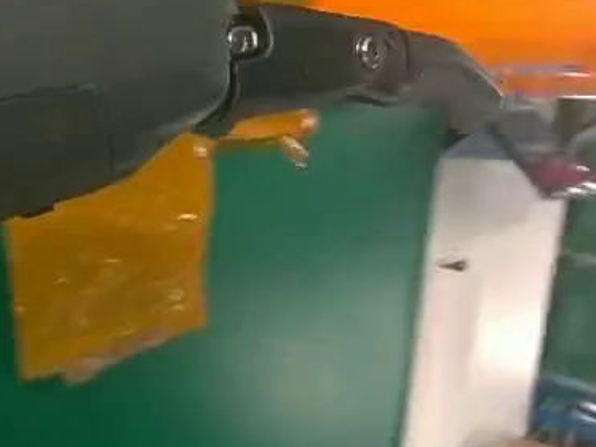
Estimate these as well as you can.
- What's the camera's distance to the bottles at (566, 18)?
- Around 36.2 centimetres.
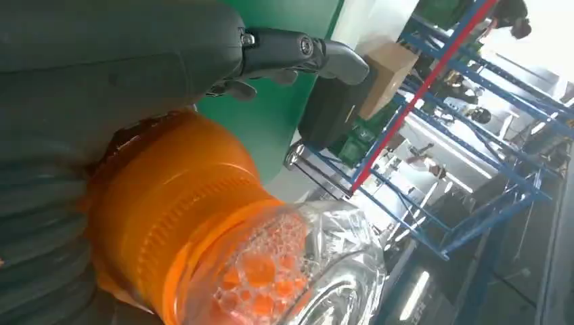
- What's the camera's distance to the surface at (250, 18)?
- Around 41.5 centimetres.
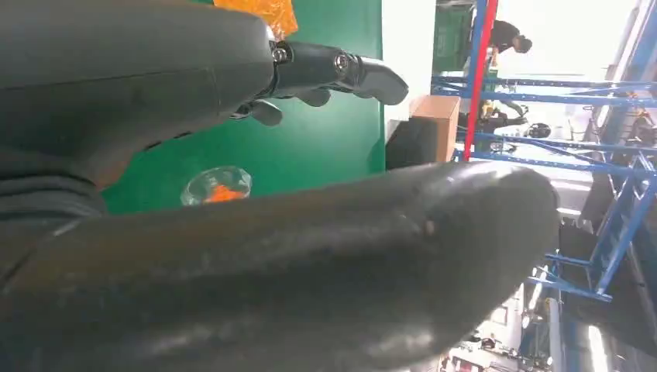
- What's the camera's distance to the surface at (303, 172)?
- Around 48.7 centimetres.
